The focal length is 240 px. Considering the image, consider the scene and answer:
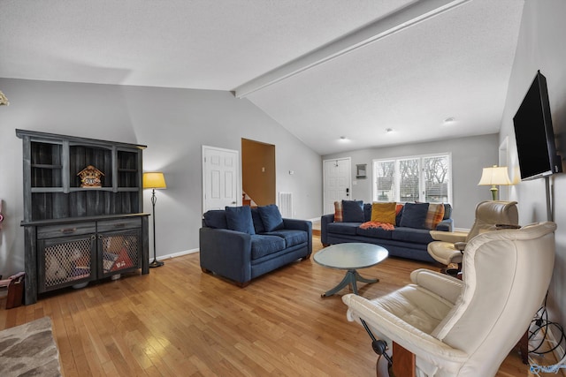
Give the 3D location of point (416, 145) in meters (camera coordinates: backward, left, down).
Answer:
(-6.49, -3.62, -1.18)

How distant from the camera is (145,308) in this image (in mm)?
2342

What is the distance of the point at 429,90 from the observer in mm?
4148

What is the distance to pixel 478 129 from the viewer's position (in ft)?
17.5

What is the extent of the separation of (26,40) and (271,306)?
11.1 ft

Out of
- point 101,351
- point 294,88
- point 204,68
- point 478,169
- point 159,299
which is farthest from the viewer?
point 478,169

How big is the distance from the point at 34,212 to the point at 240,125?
3.57 meters

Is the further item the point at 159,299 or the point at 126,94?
the point at 126,94

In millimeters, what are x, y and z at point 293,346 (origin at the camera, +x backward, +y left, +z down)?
(-1730, -74, 1149)

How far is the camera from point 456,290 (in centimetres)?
143

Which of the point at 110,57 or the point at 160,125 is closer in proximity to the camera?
the point at 110,57

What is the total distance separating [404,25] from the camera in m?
2.78

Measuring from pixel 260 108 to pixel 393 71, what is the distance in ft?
9.81

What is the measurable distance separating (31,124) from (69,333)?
2.57 meters

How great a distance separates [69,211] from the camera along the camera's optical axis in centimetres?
307

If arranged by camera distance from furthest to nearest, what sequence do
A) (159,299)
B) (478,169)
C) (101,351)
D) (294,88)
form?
(478,169), (294,88), (159,299), (101,351)

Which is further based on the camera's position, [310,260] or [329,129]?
[329,129]

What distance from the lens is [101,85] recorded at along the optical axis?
3434 mm

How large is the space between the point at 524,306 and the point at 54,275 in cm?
385

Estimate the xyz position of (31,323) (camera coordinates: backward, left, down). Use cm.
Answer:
(-204, 216, 116)

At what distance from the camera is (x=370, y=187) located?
716 cm

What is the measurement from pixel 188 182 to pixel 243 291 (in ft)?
8.13

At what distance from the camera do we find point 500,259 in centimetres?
81
